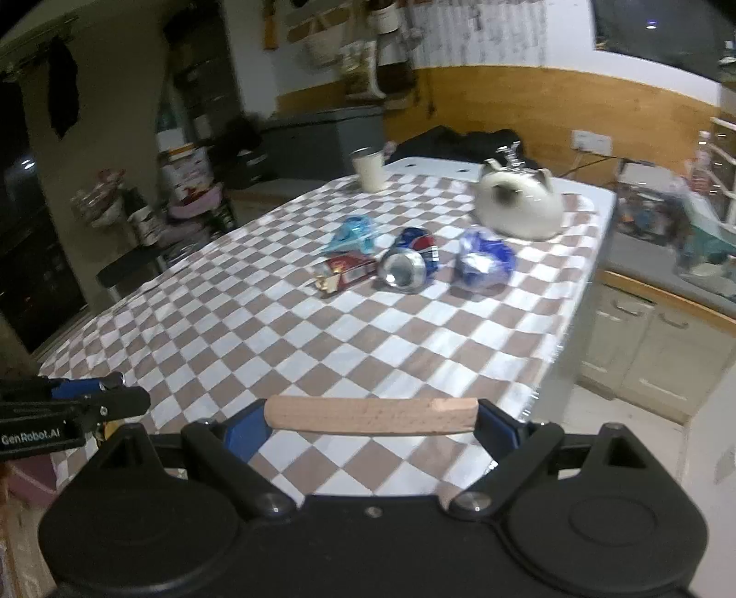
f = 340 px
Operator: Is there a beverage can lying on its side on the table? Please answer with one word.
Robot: Yes
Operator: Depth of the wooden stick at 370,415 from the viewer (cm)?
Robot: About 12.1cm from the camera.
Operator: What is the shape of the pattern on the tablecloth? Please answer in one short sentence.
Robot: The pattern is made up of checkered squares.
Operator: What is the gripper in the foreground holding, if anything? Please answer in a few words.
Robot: A light wooden stick
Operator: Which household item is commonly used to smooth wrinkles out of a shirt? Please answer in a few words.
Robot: A clothes iron
